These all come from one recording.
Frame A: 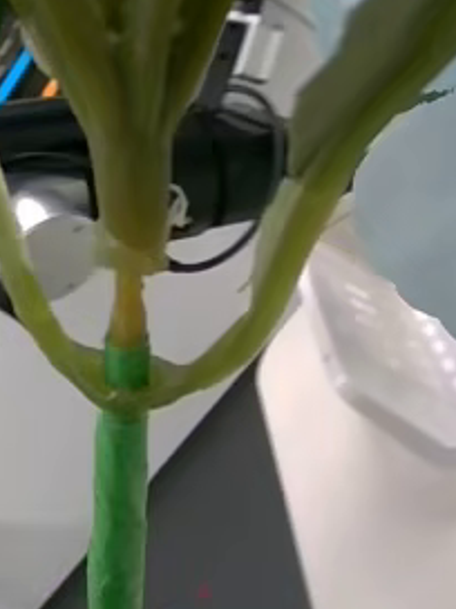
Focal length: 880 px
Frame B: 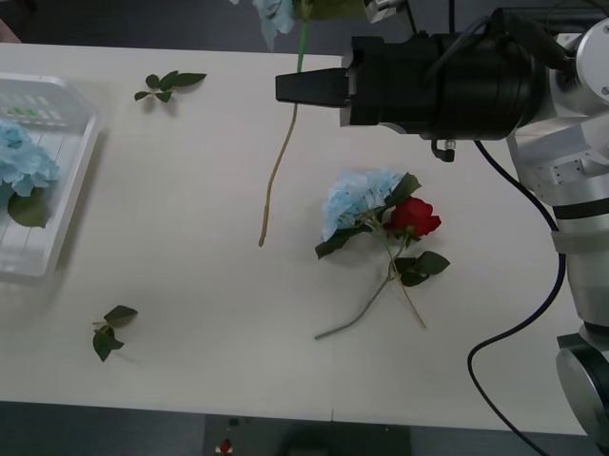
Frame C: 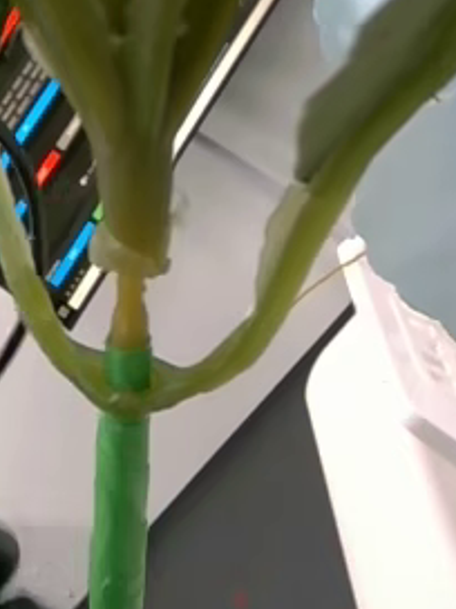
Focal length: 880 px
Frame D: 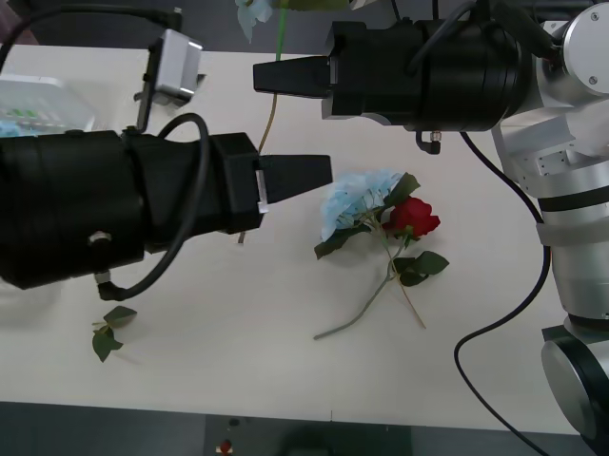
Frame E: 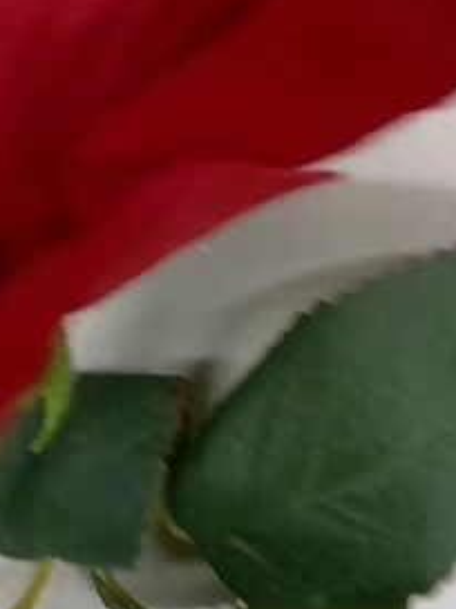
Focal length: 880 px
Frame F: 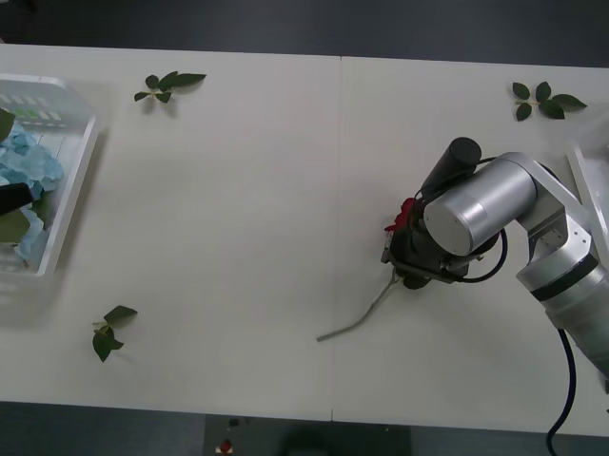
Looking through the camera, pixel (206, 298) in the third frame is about 254.5 centimetres away.
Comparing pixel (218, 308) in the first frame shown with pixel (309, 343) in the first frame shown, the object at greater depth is pixel (218, 308) in the first frame shown.
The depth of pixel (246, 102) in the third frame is 226.8 centimetres.
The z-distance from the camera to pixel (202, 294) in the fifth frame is 11.8 centimetres.
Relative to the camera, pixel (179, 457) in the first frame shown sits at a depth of 292.3 centimetres.
